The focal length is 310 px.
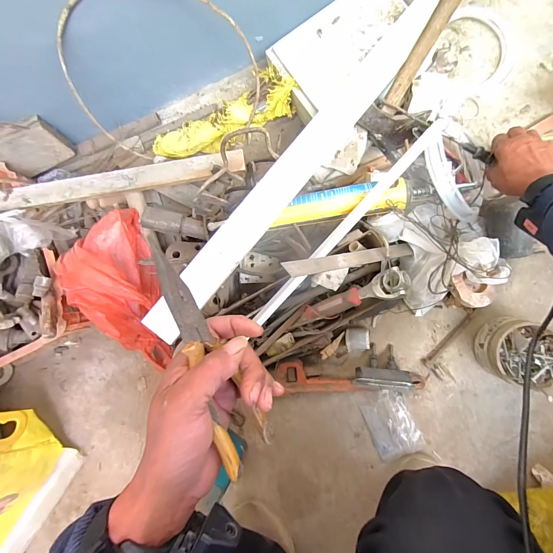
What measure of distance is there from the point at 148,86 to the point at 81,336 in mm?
536

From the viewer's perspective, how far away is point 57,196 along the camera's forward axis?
581mm

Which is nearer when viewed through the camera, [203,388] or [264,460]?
[203,388]

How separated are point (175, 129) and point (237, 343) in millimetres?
592

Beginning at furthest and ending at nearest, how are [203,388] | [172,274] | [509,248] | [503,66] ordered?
1. [503,66]
2. [509,248]
3. [172,274]
4. [203,388]

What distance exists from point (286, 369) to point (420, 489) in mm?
331

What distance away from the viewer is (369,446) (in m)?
0.59

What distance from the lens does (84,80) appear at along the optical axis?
0.55 m

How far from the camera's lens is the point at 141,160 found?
0.67 m

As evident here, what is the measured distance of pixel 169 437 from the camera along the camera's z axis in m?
0.21

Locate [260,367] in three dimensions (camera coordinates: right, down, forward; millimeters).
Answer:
(-13, 74, 263)

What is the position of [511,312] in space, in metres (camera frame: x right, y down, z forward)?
(0.436, 0.066, 0.566)

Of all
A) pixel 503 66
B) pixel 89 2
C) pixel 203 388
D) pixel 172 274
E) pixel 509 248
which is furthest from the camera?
pixel 503 66

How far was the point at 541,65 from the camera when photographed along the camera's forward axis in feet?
1.84

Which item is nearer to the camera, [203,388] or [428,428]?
[203,388]

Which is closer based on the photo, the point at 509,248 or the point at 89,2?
the point at 89,2

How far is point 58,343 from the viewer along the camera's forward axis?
68.9 centimetres

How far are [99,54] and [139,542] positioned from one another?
2.164 feet

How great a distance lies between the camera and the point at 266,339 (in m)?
0.53

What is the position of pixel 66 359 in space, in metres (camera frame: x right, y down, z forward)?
(-0.448, 0.178, 0.703)

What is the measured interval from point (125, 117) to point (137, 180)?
194 millimetres

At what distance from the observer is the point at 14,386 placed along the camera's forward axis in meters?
0.72

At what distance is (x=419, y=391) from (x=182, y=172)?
0.59 metres
